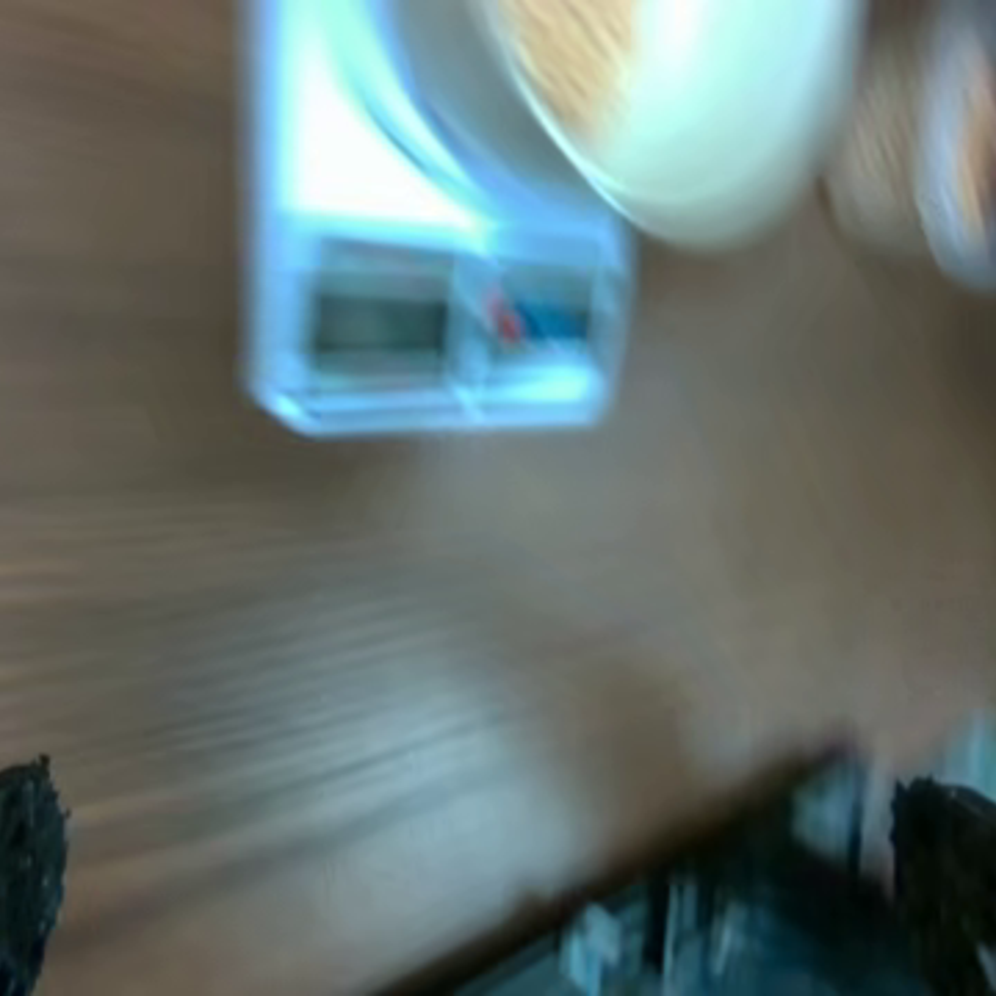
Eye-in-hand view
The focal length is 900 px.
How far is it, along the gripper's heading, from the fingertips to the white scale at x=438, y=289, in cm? ~23.1 cm
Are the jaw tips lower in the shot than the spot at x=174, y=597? yes
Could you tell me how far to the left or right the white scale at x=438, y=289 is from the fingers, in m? left: 0.021 m
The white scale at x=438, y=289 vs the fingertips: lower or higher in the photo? higher
